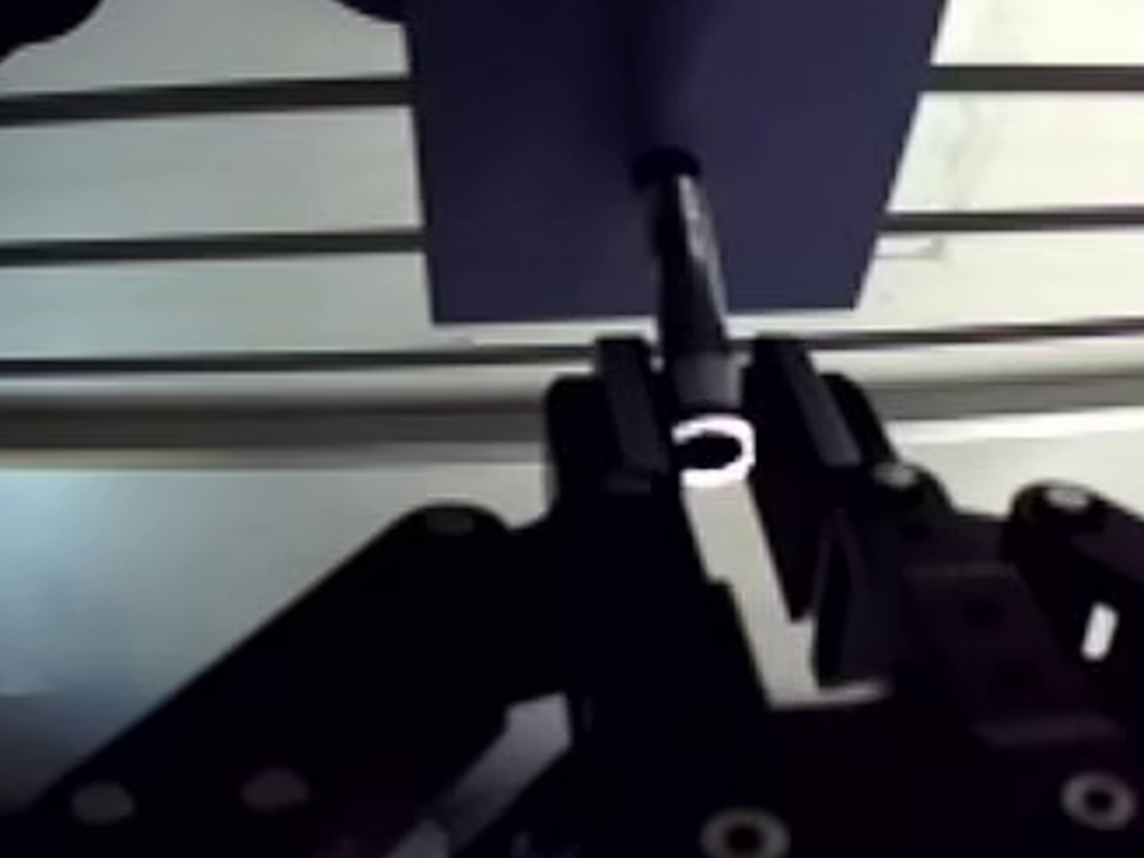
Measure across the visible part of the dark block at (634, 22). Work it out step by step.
True size ≈ 7.2 cm
Edges: (407, 25), (935, 19)
Apparent size = sqrt((935 - 407)^2 + (25 - 19)^2) = 528 px
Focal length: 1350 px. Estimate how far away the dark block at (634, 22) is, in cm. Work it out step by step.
Distance = focal length * true size / apparent size = 1350 * 7.2 / 528 = 18.4 cm
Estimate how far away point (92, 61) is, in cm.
27.3
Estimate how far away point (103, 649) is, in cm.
49.1
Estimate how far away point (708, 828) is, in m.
0.08
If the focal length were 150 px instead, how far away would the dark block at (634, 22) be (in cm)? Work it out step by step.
Distance = focal length * true size / apparent size = 150 * 7.2 / 528 = 2.0 cm
